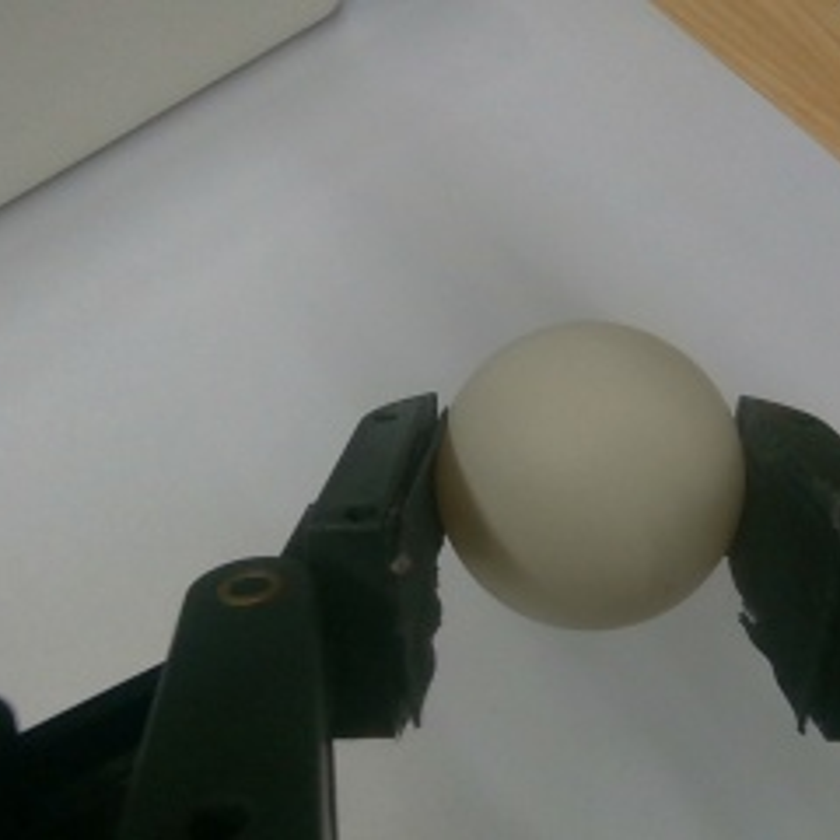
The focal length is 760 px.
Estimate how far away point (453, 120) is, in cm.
29.7
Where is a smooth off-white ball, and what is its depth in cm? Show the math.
Position in the image: (589, 453)
Edges: (435, 476), (740, 476)
Span in the image = 740 - 435 = 305 px
Actual span ≈ 3.8 cm
Depth = focal length * actual span / span in the image = 760 * 3.8 / 305 = 9.5 cm
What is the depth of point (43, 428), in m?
0.244
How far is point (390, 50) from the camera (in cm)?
30.7
